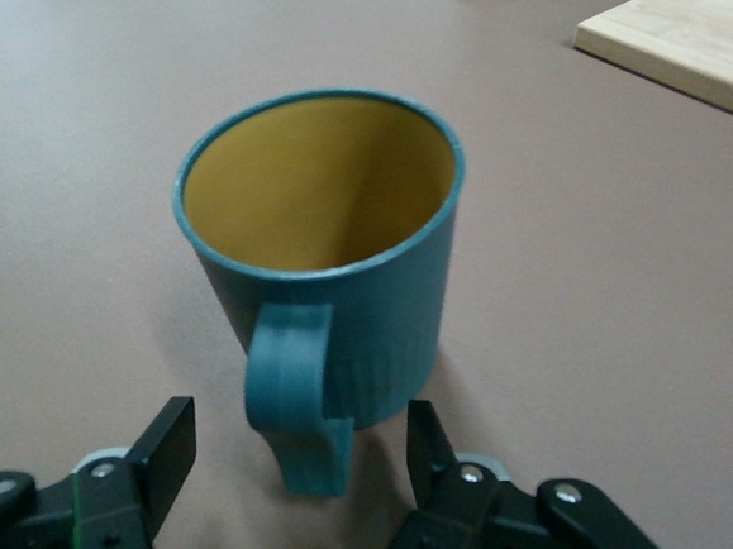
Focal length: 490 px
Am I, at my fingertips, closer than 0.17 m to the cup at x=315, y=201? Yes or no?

Yes

